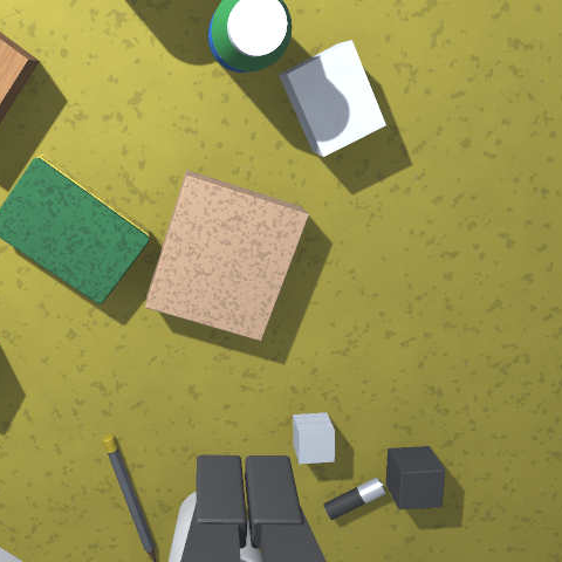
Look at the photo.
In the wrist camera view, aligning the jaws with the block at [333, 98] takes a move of seven centimetres to the right and six centimetres up.
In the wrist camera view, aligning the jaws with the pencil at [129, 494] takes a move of seven centimetres to the left and twenty-four centimetres down.
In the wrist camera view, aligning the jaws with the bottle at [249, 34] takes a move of one centimetre to the right and ten centimetres up.
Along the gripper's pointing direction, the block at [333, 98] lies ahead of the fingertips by twenty-eight centimetres.
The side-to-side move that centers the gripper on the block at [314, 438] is seven centimetres to the right.
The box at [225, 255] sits twenty-eight centimetres from the gripper's fingertips.
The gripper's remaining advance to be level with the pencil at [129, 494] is twenty-nine centimetres.
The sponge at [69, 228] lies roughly thirty centimetres from the fingertips.
